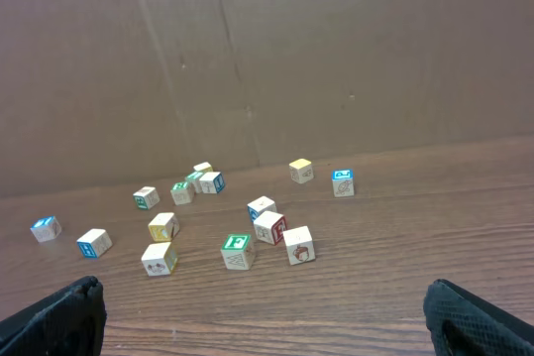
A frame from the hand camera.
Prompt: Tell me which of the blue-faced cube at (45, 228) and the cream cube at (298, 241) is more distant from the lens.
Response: the blue-faced cube

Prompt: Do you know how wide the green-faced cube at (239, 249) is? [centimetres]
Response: 4 centimetres

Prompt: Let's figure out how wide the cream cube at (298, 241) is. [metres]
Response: 0.03 metres

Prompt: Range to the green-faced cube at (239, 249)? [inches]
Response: 15 inches

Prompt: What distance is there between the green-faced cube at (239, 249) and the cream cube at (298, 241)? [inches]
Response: 3 inches

